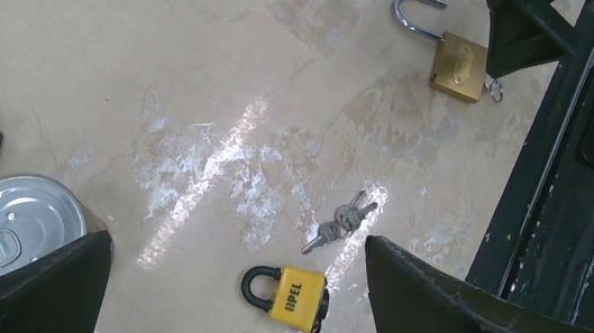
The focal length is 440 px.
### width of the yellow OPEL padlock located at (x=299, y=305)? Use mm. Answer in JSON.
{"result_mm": 42}

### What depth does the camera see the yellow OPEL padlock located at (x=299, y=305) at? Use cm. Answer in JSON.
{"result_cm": 33.9}

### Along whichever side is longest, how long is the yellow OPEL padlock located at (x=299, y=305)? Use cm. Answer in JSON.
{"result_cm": 7.0}

